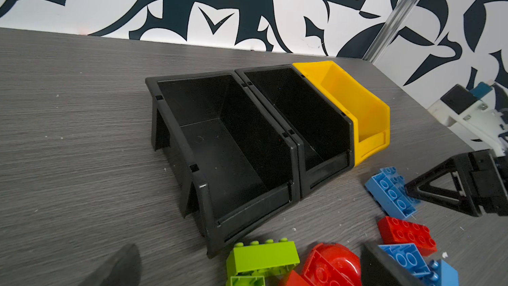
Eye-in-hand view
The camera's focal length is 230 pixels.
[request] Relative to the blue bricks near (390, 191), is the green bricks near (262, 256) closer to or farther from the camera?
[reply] closer
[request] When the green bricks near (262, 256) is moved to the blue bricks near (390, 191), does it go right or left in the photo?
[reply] right
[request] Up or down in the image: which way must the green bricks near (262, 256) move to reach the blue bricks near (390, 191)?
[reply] up
